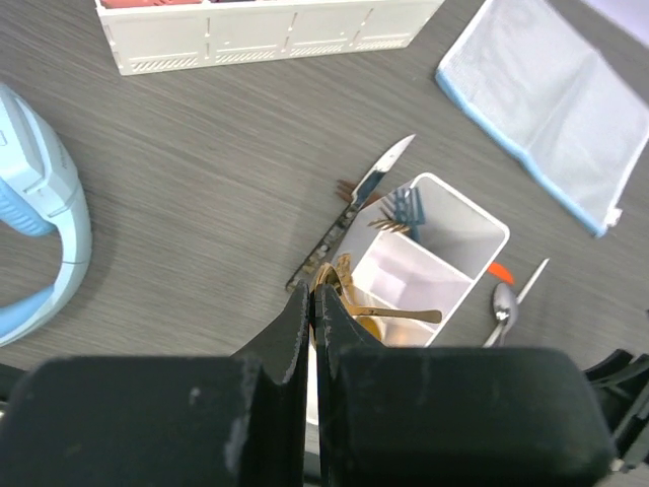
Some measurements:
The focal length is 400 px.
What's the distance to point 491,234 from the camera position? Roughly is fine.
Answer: Approx. 34 centimetres
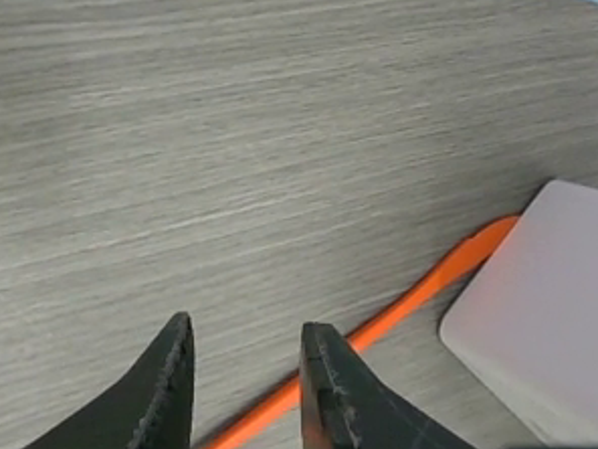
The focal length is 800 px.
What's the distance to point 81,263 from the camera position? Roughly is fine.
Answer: Approx. 26 centimetres
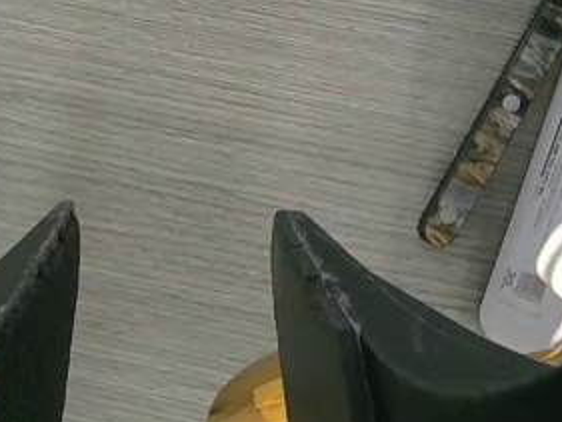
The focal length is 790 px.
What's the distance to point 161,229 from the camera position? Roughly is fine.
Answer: Approx. 29 centimetres
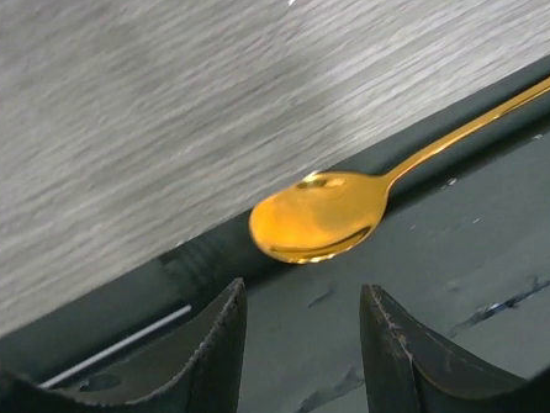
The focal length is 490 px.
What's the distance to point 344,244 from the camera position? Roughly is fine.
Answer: Approx. 19 centimetres
